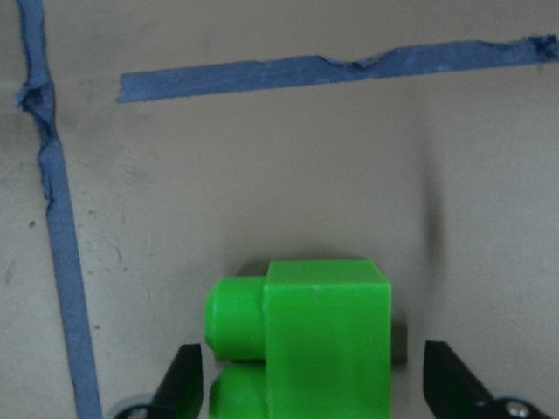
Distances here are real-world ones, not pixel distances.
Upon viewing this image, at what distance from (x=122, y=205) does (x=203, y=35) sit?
0.068 metres

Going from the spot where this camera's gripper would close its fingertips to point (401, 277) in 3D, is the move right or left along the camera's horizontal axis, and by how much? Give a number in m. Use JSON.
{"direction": "right", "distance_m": 0.033}

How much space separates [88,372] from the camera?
158mm

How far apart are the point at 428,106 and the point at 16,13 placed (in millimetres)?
149

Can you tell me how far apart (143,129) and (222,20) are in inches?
1.86

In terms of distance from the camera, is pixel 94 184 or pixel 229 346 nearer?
pixel 229 346

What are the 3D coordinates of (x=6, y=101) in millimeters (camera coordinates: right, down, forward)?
(-99, -39, 146)

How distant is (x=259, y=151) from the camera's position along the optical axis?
14.7 centimetres

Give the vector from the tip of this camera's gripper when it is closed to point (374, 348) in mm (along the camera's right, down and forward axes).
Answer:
(16, -16, -39)

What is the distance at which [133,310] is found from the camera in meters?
0.155

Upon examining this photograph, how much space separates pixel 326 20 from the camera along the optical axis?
0.141 m

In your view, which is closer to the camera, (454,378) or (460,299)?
(454,378)

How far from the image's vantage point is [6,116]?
14.7 cm

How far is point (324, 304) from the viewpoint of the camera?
120mm

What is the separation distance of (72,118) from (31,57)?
0.026 meters

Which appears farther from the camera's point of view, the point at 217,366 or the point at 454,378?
the point at 217,366

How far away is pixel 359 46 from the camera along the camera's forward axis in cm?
14.2

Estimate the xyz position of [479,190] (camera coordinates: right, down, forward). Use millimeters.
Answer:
(72, -7, 147)

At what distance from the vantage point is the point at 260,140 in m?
0.146

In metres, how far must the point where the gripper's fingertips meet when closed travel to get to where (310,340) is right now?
0.043

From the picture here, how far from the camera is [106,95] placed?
0.145 metres

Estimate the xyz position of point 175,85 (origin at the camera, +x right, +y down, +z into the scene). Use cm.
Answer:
(-3.8, -4.4, 14.4)

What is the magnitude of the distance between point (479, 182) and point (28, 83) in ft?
0.544
